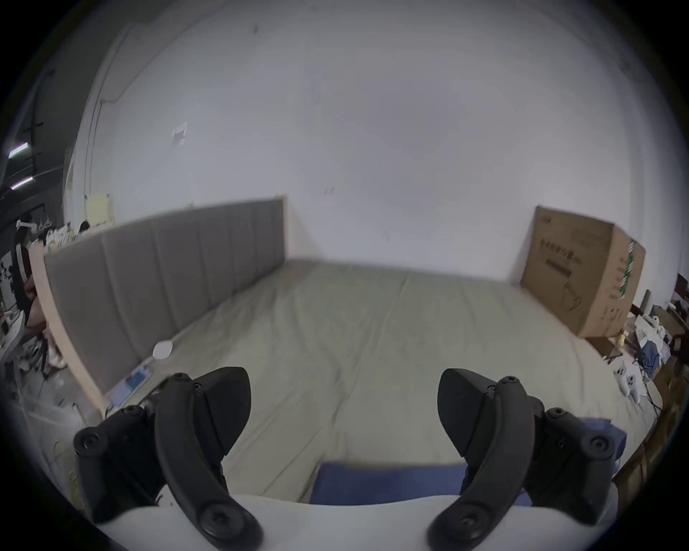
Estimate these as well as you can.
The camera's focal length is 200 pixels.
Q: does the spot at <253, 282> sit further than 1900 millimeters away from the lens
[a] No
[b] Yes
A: a
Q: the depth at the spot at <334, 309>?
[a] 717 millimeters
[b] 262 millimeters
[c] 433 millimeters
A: a
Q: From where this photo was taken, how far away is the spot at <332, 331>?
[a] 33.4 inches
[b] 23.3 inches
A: b
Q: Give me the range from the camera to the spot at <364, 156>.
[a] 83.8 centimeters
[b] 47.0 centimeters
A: a
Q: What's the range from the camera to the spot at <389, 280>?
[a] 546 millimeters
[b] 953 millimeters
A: b
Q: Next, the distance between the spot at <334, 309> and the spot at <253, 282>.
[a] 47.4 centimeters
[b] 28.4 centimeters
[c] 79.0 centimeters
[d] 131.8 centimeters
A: a
